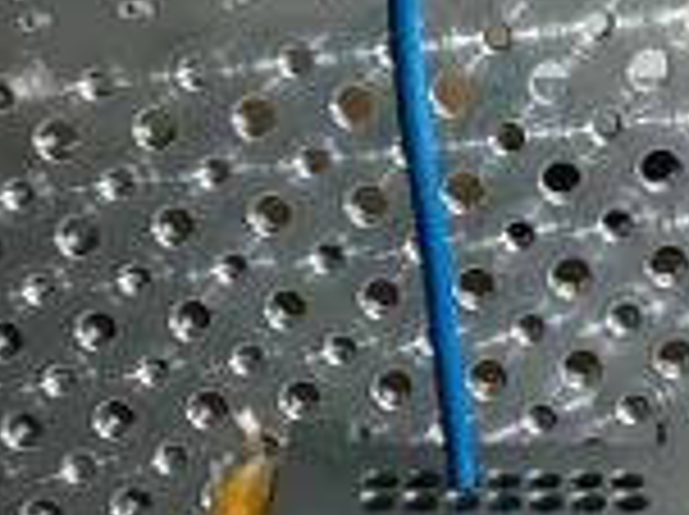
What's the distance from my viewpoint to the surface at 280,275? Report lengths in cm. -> I'd estimate 28.6 centimeters.
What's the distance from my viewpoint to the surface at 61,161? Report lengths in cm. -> I'd estimate 28.6 centimeters.
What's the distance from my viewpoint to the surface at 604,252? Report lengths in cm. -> I'd estimate 27.7 centimeters.
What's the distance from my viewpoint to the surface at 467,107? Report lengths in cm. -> I'd estimate 27.4 centimeters.
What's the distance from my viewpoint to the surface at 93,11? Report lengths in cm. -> I'd estimate 27.9 centimeters.
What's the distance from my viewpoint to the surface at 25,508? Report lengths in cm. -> I'd estimate 30.5 centimeters.
